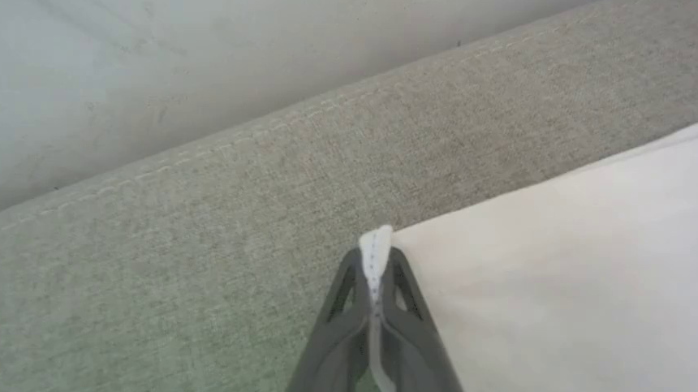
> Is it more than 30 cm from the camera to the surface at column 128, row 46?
No
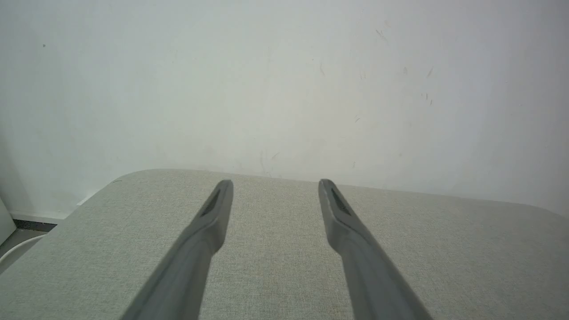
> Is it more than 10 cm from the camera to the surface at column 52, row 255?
Yes
